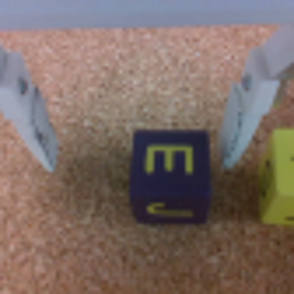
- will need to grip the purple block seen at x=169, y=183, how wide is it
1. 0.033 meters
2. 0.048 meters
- 1
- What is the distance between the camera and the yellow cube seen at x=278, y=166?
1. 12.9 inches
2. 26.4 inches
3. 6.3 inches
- 3
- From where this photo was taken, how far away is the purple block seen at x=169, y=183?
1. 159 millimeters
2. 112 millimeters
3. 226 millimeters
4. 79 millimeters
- 1
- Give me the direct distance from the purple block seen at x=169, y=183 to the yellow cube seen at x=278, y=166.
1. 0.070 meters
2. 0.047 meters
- 2
